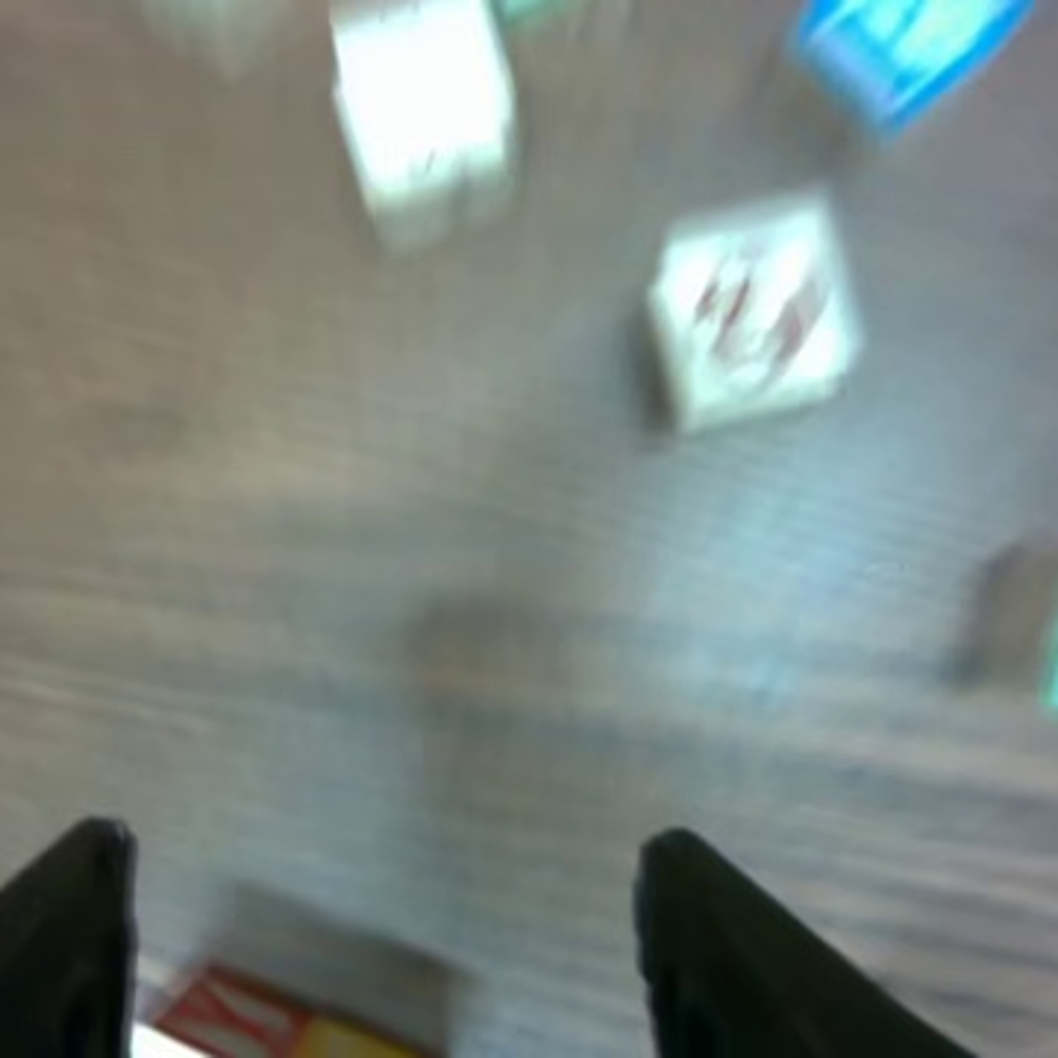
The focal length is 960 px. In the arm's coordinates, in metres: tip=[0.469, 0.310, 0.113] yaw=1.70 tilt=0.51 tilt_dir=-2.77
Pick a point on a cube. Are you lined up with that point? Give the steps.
Cube: at (753, 295)
Where the gripper would land: (487, 715)
Error right in the picture ≈ 0.051 m
Error up in the picture ≈ 0.084 m
Picture right, in the arm's axes = (cos(yaw), sin(yaw)) = (cos(1.70), sin(1.70)) = (-0.129, 0.992)
Picture up, in the arm's axes = (-sin(yaw), cos(yaw)) = (-0.992, -0.129)
Move = error right × picture right + error up × picture up = 0.051 × (-0.129, 0.992) + 0.084 × (-0.992, -0.129) = (-0.090, 0.040) m
Goal = tip + move = (0.469, 0.310) + (-0.090, 0.040) = (0.379, 0.350) m
Distance to move = √((-0.090)² + 0.040²) = 0.098 m
Lined up (within 0.02 m)? 0.098 ≥ 0.02, so no
